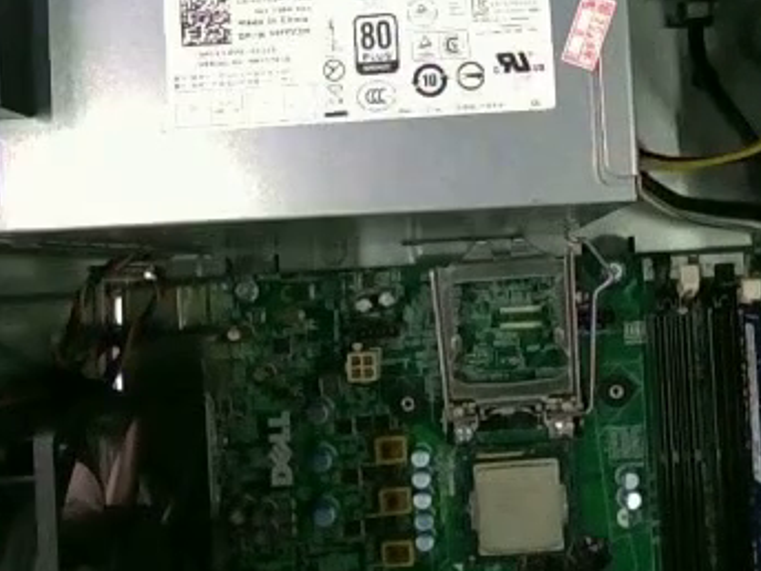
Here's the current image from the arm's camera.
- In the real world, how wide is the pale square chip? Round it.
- From the image, the width of the pale square chip is estimated at 3cm.
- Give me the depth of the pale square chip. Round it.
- From where the picture was taken, the pale square chip is about 31cm away.
